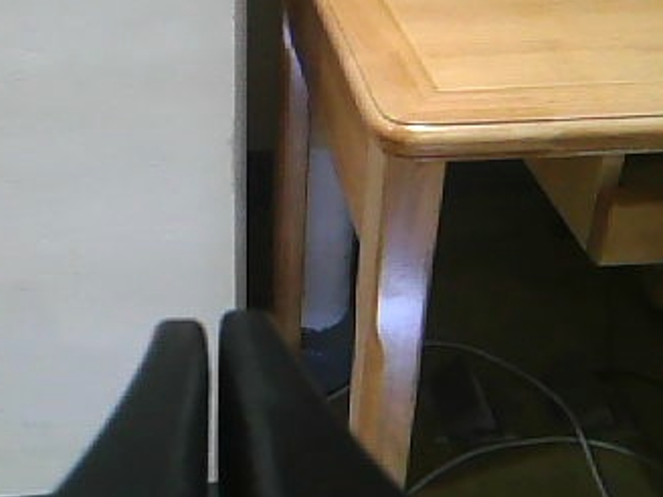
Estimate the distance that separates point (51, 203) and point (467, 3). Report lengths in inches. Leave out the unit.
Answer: 16.6
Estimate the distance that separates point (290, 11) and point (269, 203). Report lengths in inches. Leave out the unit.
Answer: 16.1
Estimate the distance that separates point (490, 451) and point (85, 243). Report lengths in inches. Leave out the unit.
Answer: 27.2
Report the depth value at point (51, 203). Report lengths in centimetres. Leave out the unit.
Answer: 90.8
